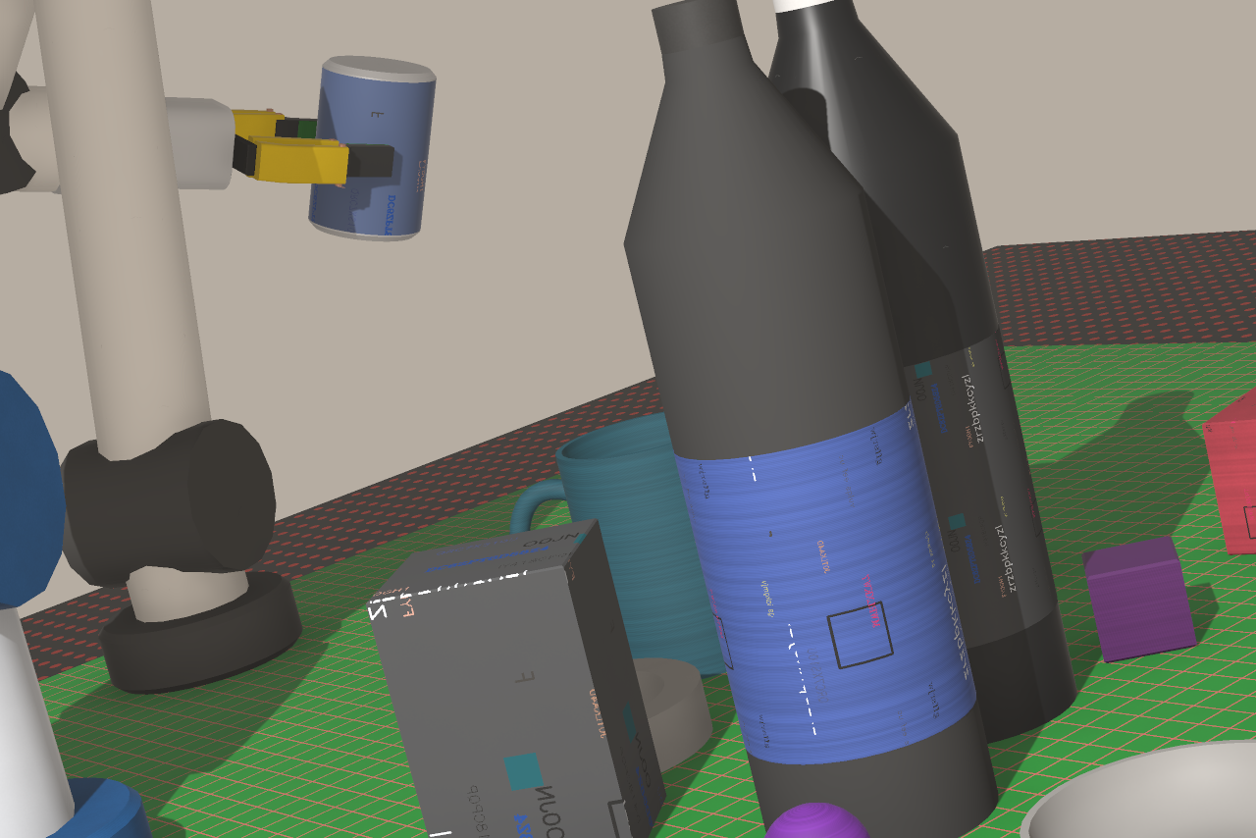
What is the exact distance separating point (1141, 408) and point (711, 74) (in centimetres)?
67.2

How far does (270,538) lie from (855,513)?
60.6 cm

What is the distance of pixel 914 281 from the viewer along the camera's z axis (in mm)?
971

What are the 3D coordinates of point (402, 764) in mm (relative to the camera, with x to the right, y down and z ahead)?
(-103, 157, 1161)

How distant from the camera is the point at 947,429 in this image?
3.223 ft

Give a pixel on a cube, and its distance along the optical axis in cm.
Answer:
(1139,600), 105.6 cm

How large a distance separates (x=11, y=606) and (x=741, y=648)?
0.316 m

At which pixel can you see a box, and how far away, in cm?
[518,689], 96.2 cm

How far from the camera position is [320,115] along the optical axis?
1649 mm

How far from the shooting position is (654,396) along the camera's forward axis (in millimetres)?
6343

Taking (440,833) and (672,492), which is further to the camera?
(672,492)

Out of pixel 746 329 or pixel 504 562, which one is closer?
pixel 746 329

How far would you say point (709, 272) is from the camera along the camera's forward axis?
0.874 metres

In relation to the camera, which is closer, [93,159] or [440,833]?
[440,833]

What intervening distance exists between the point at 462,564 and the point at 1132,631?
0.285m

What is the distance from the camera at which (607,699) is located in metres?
0.973

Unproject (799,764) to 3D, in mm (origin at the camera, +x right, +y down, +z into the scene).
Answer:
(61, 124, 914)

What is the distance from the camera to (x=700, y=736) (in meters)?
1.084

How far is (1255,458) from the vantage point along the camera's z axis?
45.20 inches
